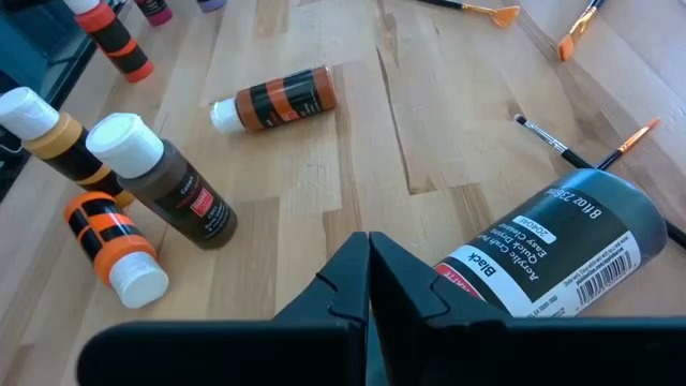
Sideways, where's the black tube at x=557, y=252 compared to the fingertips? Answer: Right by 73 millimetres
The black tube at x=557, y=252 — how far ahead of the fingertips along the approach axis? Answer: 20 millimetres
